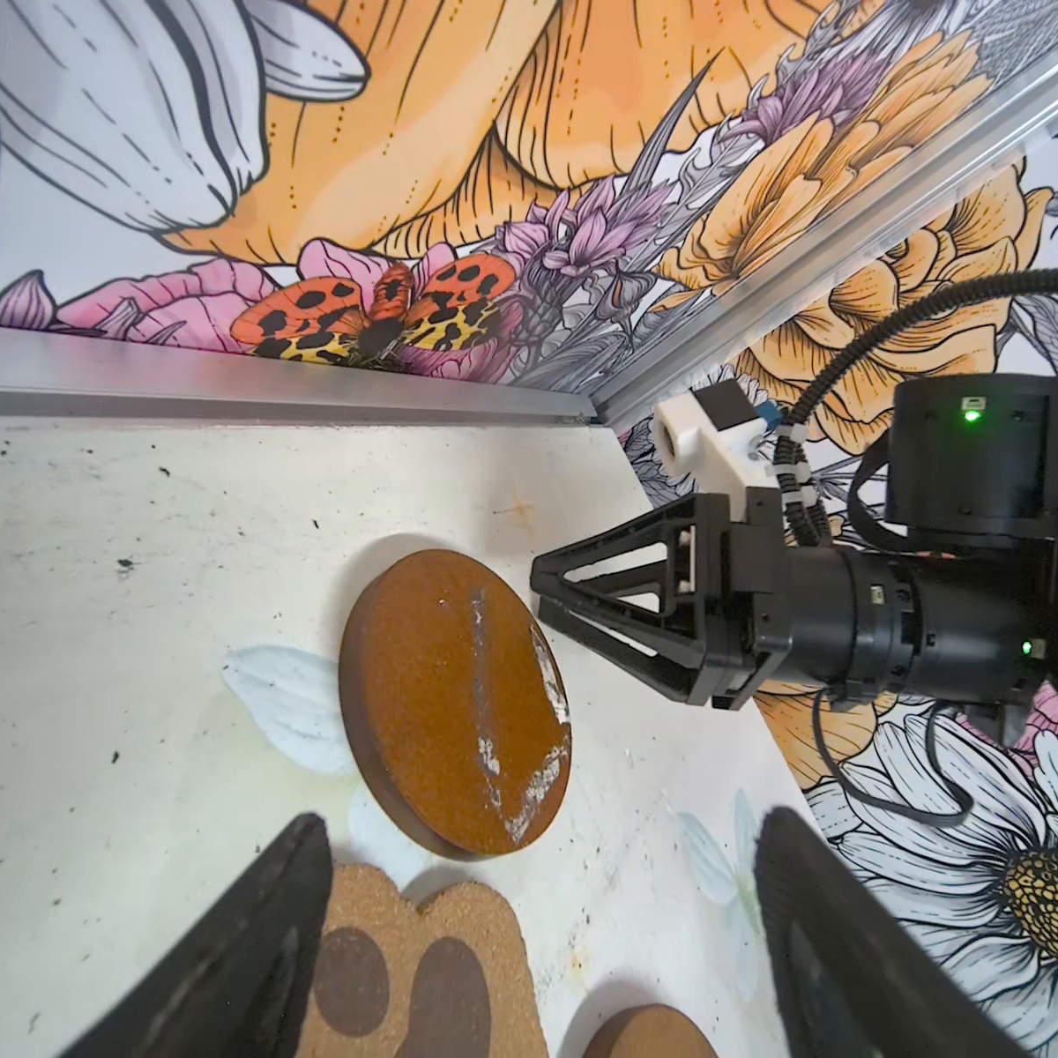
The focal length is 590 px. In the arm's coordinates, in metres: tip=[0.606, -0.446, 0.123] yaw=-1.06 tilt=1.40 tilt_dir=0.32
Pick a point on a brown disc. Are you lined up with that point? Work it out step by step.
Brown disc: pixel (455, 711)
Going straight down, the gripper lands at: (221, 978)
Gap right in the picture ≈ 0.049 m
Gap up in the picture ≈ 0.081 m
Picture right, in the arm's axes = (cos(yaw), sin(yaw)) = (cos(-1.06), sin(-1.06)) = (0.489, -0.872)
Picture up, in the arm's axes = (-sin(yaw), cos(yaw)) = (0.872, 0.489)
Move = gap right × picture right + gap up × picture up = 0.049 × (0.489, -0.872) + 0.081 × (0.872, 0.489) = (0.095, -0.003) m
Target = tip + move = (0.606, -0.446) + (0.095, -0.003) = (0.701, -0.449) m
Length of the move = √(0.095² + (-0.003)²) = 0.095 m
Lined up (within 0.02 m)? 0.095 ≥ 0.02, so no
